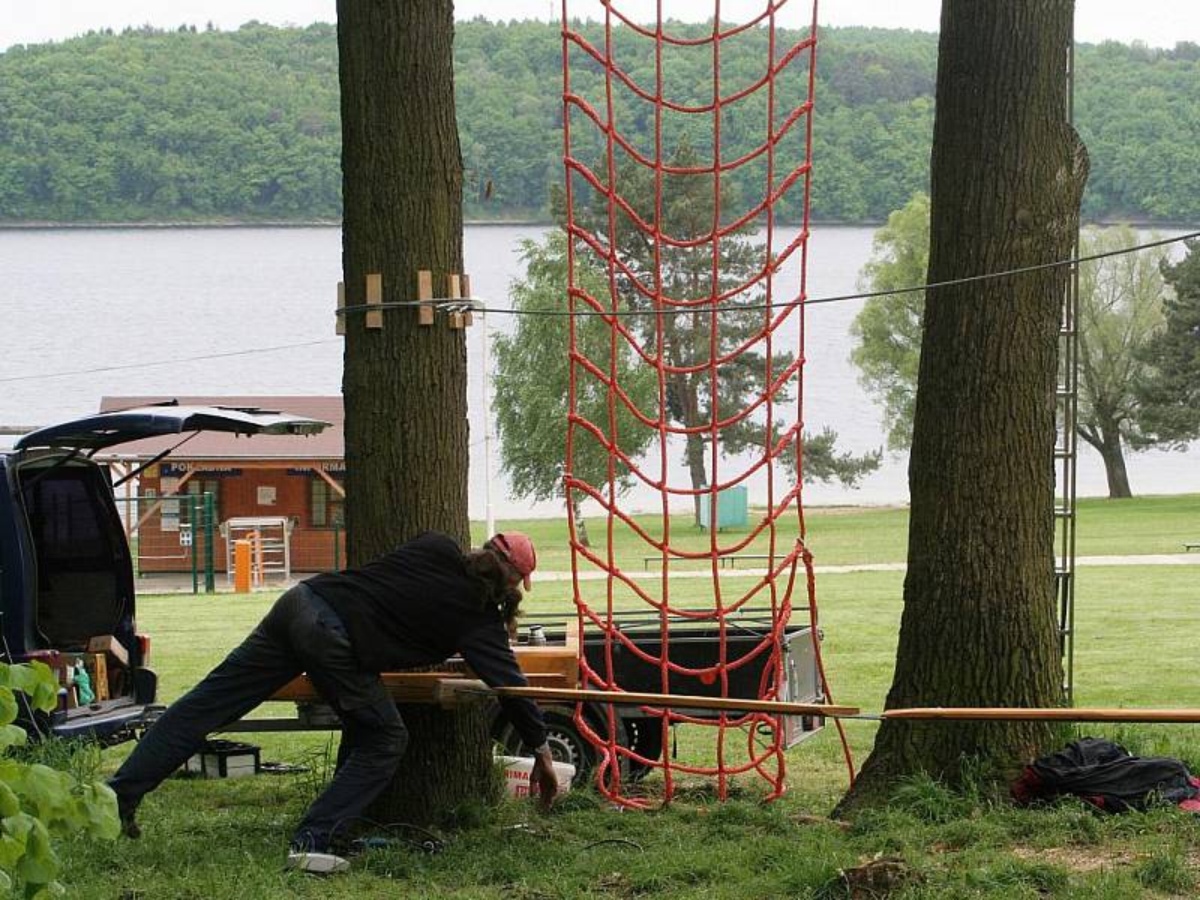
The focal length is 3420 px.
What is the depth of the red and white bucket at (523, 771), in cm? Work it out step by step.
Edges: (494, 762), (575, 766)
Actual span ≈ 35.3 cm
Span in the image = √((575 - 494)² + (766 - 762)²) = 81 px
Distance = focal length · actual span / span in the image = 3420 · 35.3 / 81 = 1490.4 cm
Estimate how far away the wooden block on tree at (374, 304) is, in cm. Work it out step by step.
Edges: (374, 273), (374, 329)
Actual span ≈ 21.8 cm
Span in the image = 329 - 273 = 56 px
Distance = focal length · actual span / span in the image = 3420 · 21.8 / 56 = 1331.4 cm
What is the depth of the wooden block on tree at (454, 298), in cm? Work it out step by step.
Edges: (454, 274), (456, 329)
Actual span ≈ 21.7 cm
Span in the image = √((456 - 454)² + (329 - 274)²) = 55 px
Distance = focal length · actual span / span in the image = 3420 · 21.7 / 55 = 1349.3 cm
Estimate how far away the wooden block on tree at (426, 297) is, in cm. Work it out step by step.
Edges: (424, 269), (426, 325)
Actual span ≈ 22.0 cm
Span in the image = √((426 - 424)² + (325 - 269)²) = 56 px
Distance = focal length · actual span / span in the image = 3420 · 22.0 / 56 = 1343.6 cm
